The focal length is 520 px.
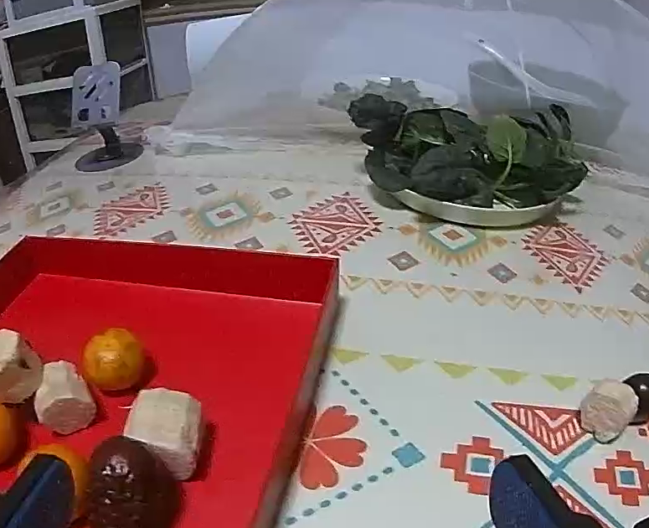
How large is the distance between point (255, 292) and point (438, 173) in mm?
164

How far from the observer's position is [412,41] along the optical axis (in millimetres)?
574

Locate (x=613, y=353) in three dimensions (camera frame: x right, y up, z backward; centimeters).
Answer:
(18.0, -5.1, -27.9)

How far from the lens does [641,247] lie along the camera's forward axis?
38.0 centimetres

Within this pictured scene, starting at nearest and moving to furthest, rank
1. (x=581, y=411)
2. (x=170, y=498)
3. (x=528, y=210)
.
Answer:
(x=170, y=498) < (x=581, y=411) < (x=528, y=210)

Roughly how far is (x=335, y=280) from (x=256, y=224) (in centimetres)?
13.5

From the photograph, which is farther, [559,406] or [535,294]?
[535,294]

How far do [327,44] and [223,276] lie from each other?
371 mm

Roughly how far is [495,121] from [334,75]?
234mm

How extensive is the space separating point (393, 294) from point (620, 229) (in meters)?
0.240

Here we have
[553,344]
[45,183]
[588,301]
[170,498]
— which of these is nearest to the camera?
[170,498]

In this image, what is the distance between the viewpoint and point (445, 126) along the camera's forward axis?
0.404 meters

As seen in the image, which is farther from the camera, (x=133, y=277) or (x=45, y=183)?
(x=45, y=183)

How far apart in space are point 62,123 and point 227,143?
119.2cm

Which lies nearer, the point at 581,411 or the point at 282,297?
the point at 581,411

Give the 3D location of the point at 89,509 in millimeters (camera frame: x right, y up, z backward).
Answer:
(-91, -95, -169)

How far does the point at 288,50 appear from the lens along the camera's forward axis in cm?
55.9

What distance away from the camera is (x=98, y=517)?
164mm

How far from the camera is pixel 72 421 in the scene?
22.4cm

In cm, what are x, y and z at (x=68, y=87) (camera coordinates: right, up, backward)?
(-74.6, 54.2, -133.3)

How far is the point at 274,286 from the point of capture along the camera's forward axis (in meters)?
0.313

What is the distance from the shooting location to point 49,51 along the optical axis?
1307 mm

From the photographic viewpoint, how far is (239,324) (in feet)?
0.984
